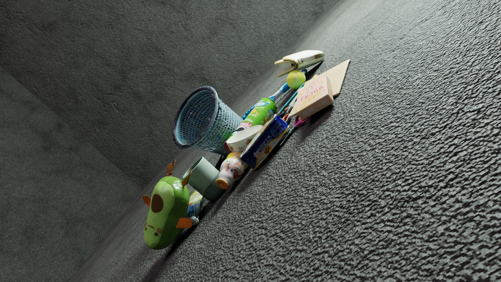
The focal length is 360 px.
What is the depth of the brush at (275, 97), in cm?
137.0
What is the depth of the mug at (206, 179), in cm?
101.7
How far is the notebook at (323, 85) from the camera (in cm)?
95.2
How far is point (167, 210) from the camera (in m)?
0.903
